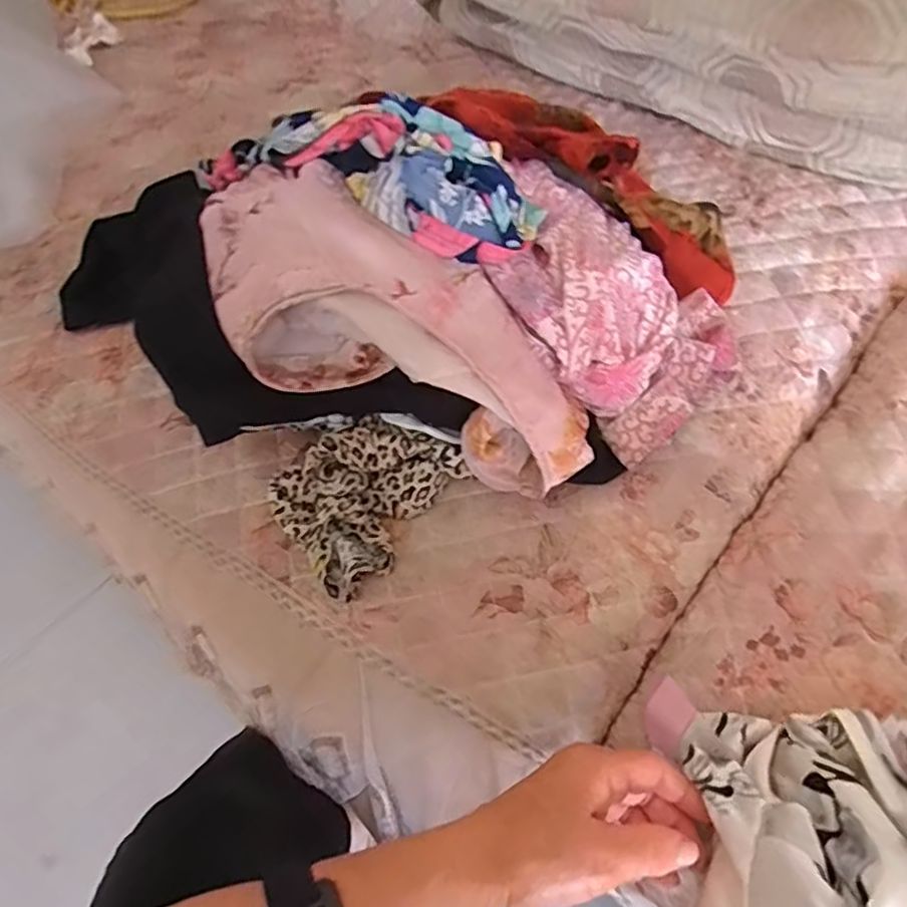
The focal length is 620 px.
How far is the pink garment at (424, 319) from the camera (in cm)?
41.1
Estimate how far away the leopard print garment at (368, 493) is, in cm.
45.3
